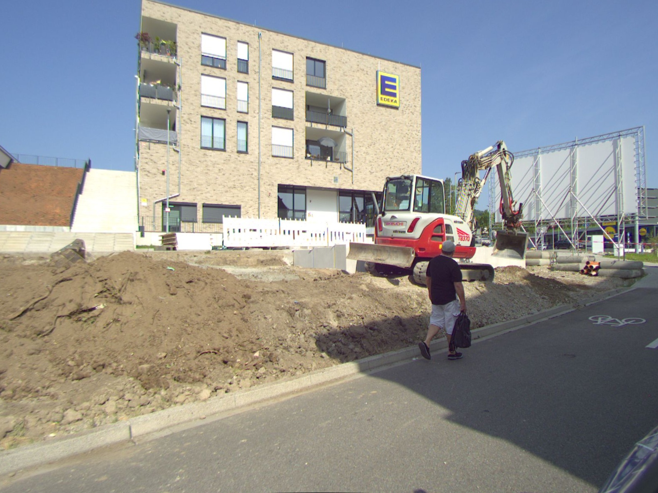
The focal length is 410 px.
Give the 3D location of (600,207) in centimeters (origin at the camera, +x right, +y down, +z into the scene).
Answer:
(1142, -160, 1745)

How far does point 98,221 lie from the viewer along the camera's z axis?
90.4 feet

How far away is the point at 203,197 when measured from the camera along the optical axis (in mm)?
30316

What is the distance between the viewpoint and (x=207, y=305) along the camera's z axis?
19.5 ft

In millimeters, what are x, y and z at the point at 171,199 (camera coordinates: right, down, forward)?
(-11436, -3313, 29264)

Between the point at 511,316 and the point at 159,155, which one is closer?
the point at 511,316

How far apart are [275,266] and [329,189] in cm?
2695

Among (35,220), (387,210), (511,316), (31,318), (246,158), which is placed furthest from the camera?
(246,158)

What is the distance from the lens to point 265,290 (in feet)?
22.7

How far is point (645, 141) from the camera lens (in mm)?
16162

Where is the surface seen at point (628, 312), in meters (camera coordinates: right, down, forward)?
(6.85, 1.44, 9.50)

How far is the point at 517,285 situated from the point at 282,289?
648cm

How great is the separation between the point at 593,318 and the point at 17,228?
29.9 m

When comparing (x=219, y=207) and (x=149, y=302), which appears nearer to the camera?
(x=149, y=302)

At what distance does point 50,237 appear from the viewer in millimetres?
21959

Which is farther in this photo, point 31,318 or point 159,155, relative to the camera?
point 159,155

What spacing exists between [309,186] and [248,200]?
6.74 m

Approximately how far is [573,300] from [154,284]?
10049mm

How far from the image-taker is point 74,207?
28077 mm

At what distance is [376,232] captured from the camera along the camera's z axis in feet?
33.7

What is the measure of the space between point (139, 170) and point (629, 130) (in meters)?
28.0

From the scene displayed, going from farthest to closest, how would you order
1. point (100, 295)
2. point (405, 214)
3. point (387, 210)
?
point (387, 210)
point (405, 214)
point (100, 295)

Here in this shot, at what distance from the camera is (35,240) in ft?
70.2
